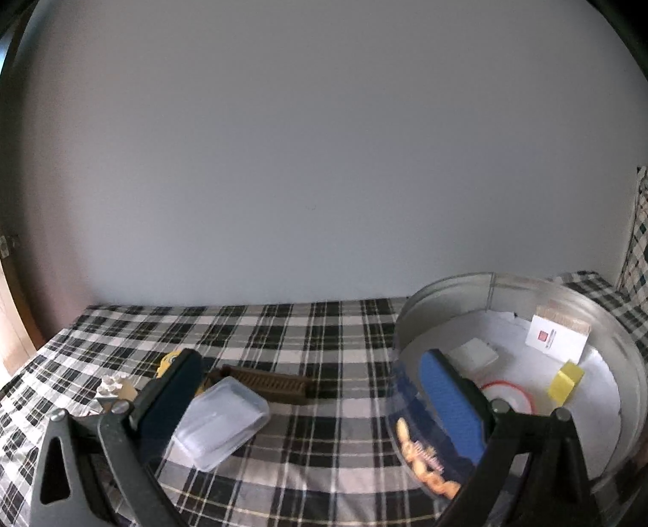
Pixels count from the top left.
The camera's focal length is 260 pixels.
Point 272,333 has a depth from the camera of 312 mm.
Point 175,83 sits 272 mm from the camera.
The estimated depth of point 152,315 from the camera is 362 mm.
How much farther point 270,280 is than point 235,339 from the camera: 72 mm.
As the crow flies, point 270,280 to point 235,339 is 104 mm.
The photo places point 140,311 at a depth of 377 mm.
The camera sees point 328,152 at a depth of 311 mm.
